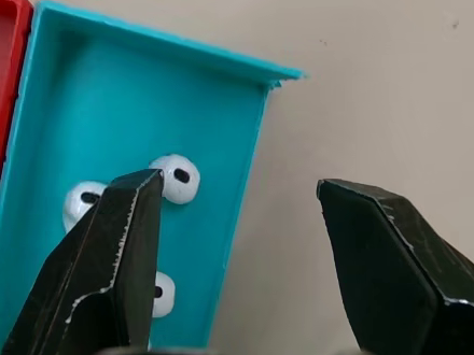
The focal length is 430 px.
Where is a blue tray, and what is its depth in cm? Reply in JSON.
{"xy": [117, 95], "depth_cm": 14.6}
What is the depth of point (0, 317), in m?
0.137
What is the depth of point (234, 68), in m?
0.138
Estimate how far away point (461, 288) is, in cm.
6.2
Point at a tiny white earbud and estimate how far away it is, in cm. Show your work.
Pixel: (180, 173)
Endpoints: (168, 155), (189, 202)
Apparent size = sqrt((189 - 168)**2 + (202 - 155)**2) = 51 px
Actual size ~ 1.8 cm
Distance = focal length * actual size / apparent size = 430 * 1.8 / 51 = 15.2 cm
